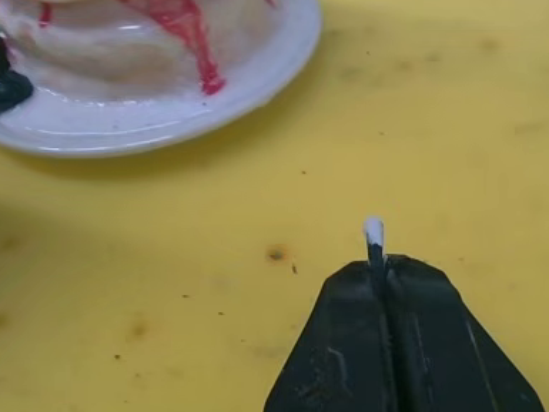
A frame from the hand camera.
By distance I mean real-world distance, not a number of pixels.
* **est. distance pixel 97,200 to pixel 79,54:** 4 centimetres
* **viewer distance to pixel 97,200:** 16 centimetres
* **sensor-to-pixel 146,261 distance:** 14 centimetres
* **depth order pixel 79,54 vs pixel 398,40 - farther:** pixel 398,40
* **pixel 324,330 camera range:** 7 centimetres
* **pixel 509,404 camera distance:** 6 centimetres
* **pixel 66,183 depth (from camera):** 17 centimetres
